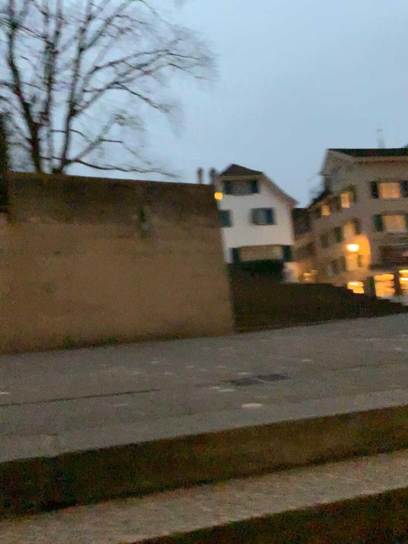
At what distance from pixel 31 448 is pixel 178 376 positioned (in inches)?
86.4

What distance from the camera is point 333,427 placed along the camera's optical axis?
173cm

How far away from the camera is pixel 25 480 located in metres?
1.41

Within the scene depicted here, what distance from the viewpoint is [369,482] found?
1433 mm

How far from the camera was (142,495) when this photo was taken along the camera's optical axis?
147 centimetres

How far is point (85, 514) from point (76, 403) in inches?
57.9

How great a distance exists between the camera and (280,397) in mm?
2086

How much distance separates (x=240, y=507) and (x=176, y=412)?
0.63m

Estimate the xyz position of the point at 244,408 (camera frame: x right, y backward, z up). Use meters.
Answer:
(0.17, -1.87, -0.58)

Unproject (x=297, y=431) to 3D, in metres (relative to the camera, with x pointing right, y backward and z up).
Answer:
(0.35, -1.68, -0.61)

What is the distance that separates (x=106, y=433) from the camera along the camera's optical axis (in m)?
1.58

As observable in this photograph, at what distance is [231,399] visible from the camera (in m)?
2.21

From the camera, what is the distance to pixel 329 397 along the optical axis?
1.95m

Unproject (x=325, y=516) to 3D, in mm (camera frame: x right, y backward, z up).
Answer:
(371, -1382, -762)

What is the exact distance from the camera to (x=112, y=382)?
3.46 m
